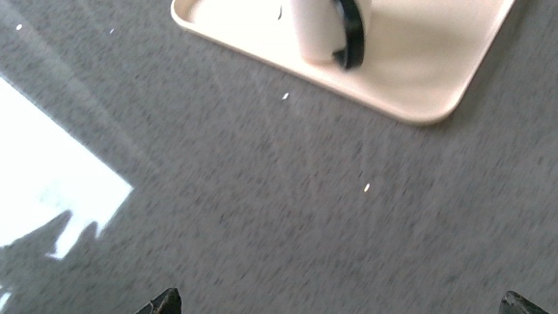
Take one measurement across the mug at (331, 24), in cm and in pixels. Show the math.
Physical size ≈ 6.1 cm
Endpoints: (292, 24), (368, 24)
Size in pixels = 368 − 292 = 76 px
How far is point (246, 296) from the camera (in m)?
0.280
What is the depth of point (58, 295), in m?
0.287
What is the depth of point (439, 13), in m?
0.379
